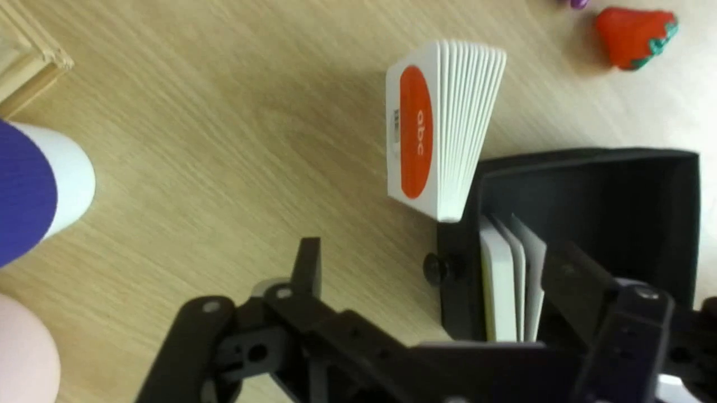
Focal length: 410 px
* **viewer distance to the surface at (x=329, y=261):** 309 millimeters
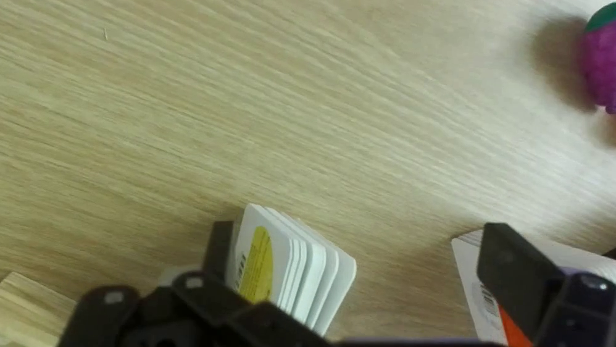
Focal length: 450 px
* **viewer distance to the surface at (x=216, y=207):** 279 millimeters
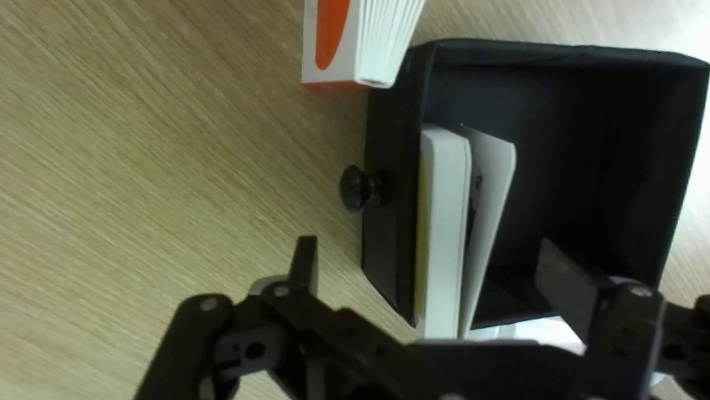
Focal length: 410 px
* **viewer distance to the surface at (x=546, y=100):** 261 millimeters
